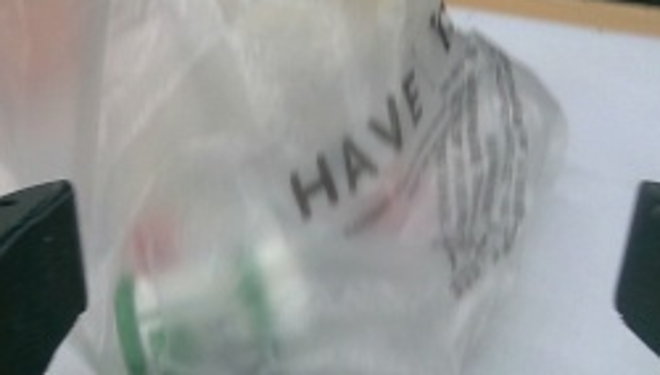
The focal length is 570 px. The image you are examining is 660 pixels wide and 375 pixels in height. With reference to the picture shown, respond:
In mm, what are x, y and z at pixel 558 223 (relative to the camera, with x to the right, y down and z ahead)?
(89, 14, 227)

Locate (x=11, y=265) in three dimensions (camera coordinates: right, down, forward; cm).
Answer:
(-3.8, 0.9, 6.6)

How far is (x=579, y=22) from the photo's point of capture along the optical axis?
37.7 centimetres

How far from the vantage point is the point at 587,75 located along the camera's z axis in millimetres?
305

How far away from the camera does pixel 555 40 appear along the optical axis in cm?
34.6

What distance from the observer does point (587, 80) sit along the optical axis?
30.0 cm

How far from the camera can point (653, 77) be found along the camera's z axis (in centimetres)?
30.2

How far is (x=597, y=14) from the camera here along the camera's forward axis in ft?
1.288

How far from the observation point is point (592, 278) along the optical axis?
0.678 ft

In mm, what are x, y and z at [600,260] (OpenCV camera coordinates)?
(98, 26, 213)

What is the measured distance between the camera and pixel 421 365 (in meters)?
0.181

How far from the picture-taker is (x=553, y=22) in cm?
37.8
